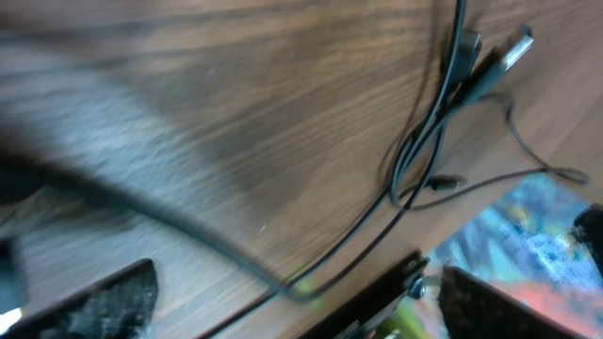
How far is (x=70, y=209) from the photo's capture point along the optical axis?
0.277 feet

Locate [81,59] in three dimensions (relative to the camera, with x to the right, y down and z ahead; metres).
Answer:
(-0.047, -0.024, 0.065)

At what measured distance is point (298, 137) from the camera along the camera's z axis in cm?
12.2

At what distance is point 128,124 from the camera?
7.9 cm

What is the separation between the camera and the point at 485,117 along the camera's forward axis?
0.235m

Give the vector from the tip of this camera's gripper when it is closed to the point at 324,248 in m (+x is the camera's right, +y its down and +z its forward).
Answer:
(0.016, 0.019, 0.113)

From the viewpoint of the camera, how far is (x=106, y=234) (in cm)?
9.7

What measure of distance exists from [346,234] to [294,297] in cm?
6.6

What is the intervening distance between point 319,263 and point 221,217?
11.5 cm

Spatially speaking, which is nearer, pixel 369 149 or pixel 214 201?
pixel 214 201

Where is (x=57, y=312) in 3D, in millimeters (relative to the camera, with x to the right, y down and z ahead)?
(-49, 29, 61)

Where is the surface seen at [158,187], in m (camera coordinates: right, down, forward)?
(-0.046, 0.006, 0.097)

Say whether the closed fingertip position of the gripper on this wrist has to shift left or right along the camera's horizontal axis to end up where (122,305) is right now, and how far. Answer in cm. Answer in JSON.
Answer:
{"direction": "left", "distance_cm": 4.4}

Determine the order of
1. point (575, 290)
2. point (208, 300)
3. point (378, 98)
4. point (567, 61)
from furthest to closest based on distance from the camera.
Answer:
point (575, 290) → point (567, 61) → point (208, 300) → point (378, 98)

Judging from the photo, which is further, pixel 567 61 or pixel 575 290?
pixel 575 290

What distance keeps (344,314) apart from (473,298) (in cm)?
29.1

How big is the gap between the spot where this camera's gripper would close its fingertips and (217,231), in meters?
0.049

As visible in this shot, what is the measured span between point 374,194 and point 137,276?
15.2cm

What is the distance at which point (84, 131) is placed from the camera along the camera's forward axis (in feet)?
0.243

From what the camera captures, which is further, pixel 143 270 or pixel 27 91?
pixel 143 270

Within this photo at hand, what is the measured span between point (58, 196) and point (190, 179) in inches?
1.40

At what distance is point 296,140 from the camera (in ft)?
0.403

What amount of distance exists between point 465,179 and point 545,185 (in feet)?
1.605

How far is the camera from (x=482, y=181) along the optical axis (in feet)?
1.206

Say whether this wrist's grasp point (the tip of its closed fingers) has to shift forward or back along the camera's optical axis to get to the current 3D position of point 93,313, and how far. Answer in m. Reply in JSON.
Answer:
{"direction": "back", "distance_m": 0.030}

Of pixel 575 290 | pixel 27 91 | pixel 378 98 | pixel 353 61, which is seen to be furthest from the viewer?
pixel 575 290

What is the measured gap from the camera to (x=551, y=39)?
0.216 meters
